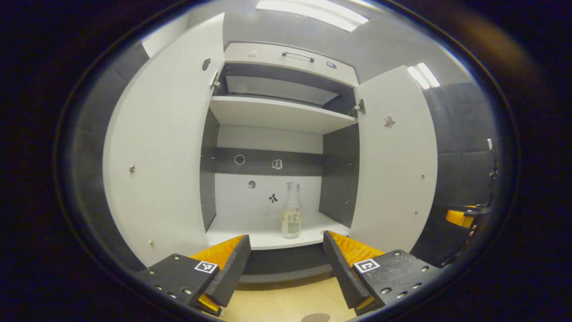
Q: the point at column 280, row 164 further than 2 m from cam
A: No
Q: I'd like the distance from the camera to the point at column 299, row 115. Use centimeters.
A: 48.1 cm
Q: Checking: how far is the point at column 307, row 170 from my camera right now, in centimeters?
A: 69.3 cm
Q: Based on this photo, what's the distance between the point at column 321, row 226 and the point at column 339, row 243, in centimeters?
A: 44.9 cm
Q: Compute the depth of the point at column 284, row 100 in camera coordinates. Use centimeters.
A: 67.8 cm
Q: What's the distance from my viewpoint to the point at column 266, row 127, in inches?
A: 25.1 in
